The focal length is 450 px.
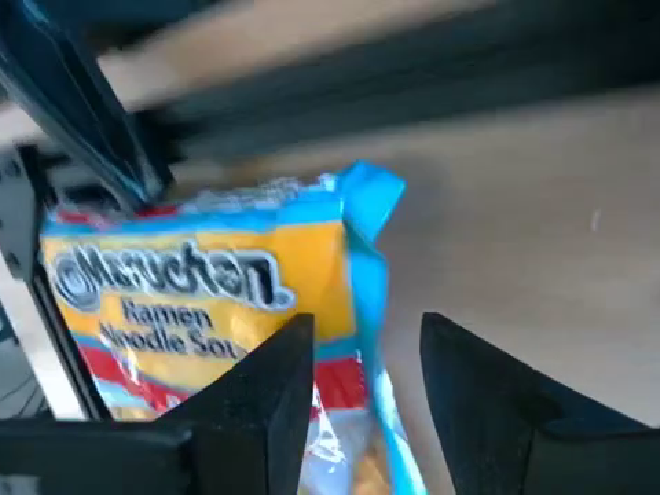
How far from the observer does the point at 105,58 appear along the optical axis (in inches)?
5.35

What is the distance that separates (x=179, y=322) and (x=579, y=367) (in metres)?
0.100

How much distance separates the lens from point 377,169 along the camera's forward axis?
97mm

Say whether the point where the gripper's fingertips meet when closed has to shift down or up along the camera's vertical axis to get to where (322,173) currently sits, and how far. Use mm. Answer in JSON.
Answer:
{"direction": "up", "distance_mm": 40}

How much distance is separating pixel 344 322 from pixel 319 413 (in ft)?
0.095

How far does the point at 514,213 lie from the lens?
9.6 cm

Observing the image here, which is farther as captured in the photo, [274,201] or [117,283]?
[117,283]

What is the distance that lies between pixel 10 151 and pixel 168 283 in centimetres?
10.1

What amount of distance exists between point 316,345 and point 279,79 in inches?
2.49

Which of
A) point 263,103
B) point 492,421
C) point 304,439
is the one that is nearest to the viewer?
point 492,421

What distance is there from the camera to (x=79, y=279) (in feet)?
0.444

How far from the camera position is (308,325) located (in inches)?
3.80

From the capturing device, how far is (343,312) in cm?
9.8

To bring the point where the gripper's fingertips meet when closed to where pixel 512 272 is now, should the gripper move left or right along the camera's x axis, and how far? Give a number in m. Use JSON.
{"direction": "right", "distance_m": 0.033}

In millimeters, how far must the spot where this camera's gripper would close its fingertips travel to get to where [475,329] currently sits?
28

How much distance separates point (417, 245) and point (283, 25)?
6.0cm

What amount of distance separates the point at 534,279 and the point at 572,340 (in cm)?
1.6

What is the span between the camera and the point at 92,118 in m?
0.118

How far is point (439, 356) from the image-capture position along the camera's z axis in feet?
0.296

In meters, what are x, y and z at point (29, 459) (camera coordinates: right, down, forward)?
(-0.024, 0.017, 0.035)

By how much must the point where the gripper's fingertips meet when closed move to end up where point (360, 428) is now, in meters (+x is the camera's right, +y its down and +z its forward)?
(-0.001, 0.025, 0.002)

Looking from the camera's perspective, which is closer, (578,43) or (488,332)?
(578,43)

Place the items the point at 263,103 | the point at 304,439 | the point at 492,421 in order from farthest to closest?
the point at 263,103 > the point at 304,439 > the point at 492,421

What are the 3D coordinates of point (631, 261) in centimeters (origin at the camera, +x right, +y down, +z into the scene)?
(5.9, 0.3, 8.7)

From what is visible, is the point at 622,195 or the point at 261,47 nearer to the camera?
the point at 622,195

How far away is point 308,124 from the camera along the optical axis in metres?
0.109

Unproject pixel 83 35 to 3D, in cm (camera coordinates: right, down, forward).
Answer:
(-6.8, -5.8, 12.1)
